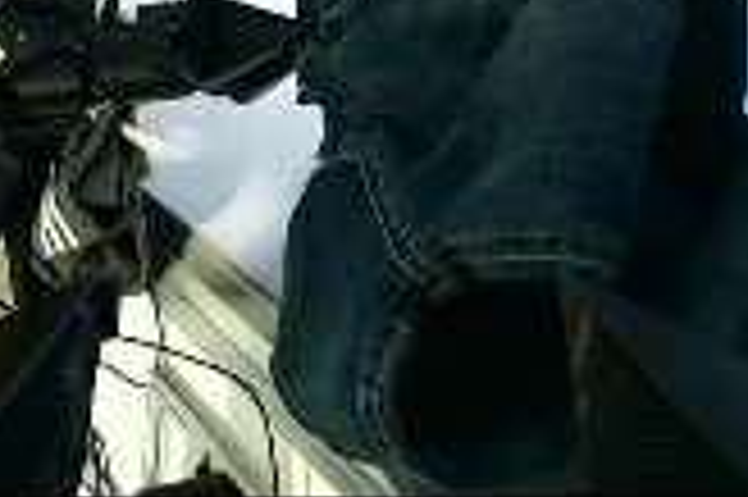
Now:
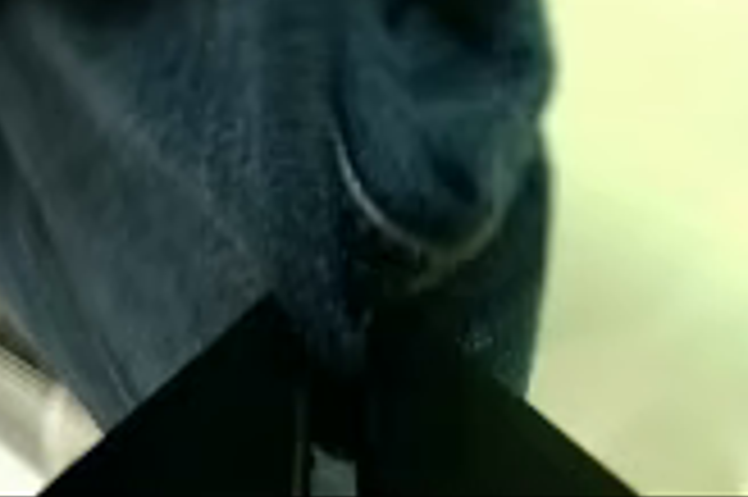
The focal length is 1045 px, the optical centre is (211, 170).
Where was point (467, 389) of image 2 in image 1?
on the gripper
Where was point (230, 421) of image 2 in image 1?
on the gripper
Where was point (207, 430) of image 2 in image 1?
on the gripper
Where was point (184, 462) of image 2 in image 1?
on the gripper
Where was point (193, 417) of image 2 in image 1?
on the gripper
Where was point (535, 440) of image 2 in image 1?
on the gripper
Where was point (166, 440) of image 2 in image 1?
on the gripper
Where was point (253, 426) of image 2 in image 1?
on the gripper
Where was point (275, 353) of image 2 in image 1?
on the gripper
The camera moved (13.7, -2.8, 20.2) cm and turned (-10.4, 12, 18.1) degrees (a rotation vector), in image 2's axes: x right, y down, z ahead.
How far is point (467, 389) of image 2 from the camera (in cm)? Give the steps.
In image 1: it moves with the camera, so can't triangulate
Estimated depth: about 11.9 cm
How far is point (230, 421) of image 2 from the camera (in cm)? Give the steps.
In image 1: it moves with the camera, so can't triangulate
Estimated depth: about 11.2 cm
